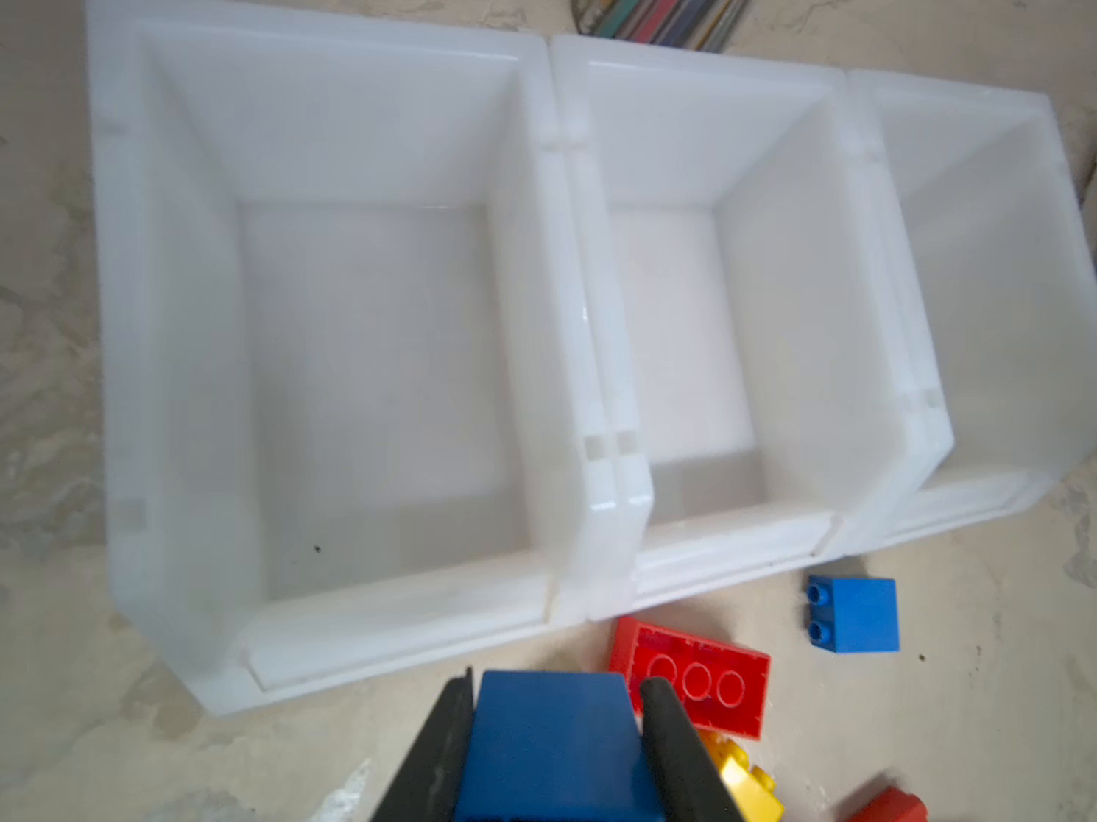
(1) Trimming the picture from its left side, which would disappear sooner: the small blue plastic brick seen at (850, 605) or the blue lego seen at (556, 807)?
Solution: the blue lego
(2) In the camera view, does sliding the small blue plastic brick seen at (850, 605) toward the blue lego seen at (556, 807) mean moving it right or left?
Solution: left
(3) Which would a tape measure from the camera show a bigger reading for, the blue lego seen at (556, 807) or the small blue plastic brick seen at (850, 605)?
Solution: the small blue plastic brick
